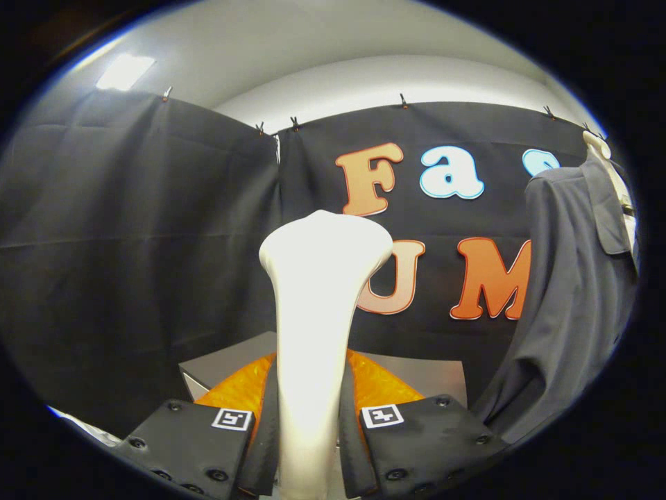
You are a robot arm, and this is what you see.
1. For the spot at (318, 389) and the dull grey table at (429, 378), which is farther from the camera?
The dull grey table at (429, 378).
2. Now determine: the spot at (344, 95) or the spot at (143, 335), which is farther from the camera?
The spot at (344, 95).
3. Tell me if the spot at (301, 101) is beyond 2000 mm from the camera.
No.
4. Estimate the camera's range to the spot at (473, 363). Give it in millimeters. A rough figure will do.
641 mm.
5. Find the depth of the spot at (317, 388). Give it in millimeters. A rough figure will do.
90 mm.
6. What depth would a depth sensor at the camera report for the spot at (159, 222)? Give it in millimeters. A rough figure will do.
570 mm.
